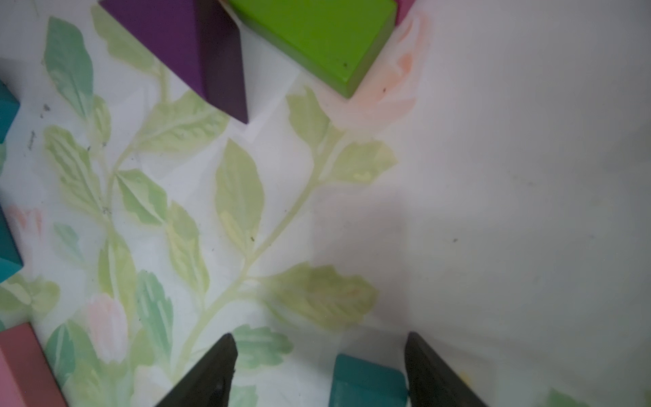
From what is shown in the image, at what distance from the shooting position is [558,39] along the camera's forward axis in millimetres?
79

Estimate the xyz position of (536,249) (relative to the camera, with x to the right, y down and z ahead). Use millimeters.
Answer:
(81, 13, 85)

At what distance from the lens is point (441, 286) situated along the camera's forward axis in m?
0.093

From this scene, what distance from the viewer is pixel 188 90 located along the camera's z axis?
10.9cm

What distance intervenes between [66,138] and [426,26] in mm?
187

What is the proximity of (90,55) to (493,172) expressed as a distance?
0.197 metres

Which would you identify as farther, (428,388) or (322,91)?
(322,91)

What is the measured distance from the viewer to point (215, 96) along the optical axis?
8.4 centimetres

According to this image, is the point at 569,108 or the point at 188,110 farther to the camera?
the point at 188,110

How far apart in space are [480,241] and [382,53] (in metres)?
0.079

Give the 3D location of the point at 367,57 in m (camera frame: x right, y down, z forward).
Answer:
(0.017, -0.052, 0.082)

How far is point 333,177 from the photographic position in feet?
0.322

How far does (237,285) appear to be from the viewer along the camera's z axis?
0.367 ft

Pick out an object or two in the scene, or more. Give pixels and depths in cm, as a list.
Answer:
- teal brick (368, 381): 9.0 cm

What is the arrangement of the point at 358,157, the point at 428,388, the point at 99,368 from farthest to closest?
1. the point at 99,368
2. the point at 358,157
3. the point at 428,388

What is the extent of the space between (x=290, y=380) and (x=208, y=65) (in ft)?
0.426

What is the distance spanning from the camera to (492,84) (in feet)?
0.275

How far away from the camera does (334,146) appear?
0.318 ft
